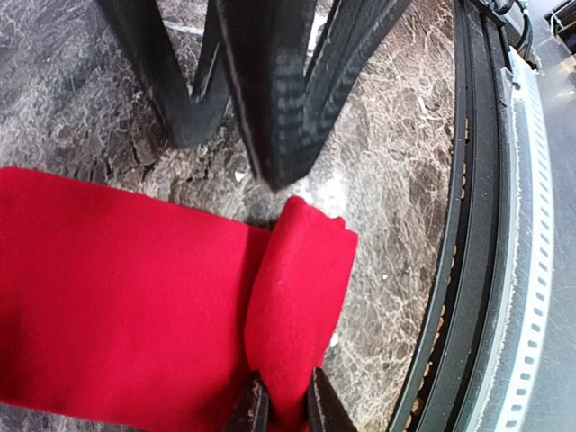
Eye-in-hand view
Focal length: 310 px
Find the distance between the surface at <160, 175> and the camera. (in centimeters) 10.4 centimeters
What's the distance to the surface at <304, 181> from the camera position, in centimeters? 12.1 centimeters
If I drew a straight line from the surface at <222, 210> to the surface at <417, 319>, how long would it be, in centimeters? 9.5 centimeters
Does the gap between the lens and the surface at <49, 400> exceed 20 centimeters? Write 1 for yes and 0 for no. 0
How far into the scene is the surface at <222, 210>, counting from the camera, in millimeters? 108 millimeters
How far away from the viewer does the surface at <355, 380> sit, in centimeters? 10.9 centimeters
